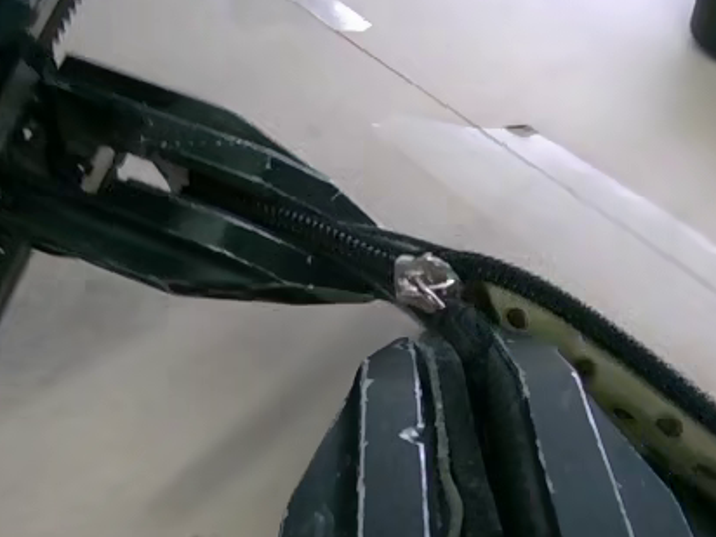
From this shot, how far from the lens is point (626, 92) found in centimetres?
30.6

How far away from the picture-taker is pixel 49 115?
142 mm

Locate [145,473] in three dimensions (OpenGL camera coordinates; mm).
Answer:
(-60, -58, -194)

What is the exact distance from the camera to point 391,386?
0.244 ft

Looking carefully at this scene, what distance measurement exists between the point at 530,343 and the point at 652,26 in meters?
0.317

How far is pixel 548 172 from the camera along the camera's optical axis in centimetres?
27.2

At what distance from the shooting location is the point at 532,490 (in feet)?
0.201

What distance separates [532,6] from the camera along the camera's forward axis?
353 millimetres

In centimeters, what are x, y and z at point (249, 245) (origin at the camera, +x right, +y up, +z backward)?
(-2.0, 0.4, -12.8)

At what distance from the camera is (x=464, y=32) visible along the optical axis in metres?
0.339

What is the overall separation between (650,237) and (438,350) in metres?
0.195

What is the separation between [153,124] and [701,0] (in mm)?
278

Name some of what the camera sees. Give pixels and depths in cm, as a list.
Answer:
- silver zipper slider [426, 284]: 10.4 cm

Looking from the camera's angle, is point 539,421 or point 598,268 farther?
point 598,268

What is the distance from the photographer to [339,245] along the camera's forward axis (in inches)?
4.73

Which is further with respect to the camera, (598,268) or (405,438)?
(598,268)

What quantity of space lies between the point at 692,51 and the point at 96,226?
11.88 inches

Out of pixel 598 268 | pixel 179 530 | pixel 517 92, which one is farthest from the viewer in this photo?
pixel 517 92
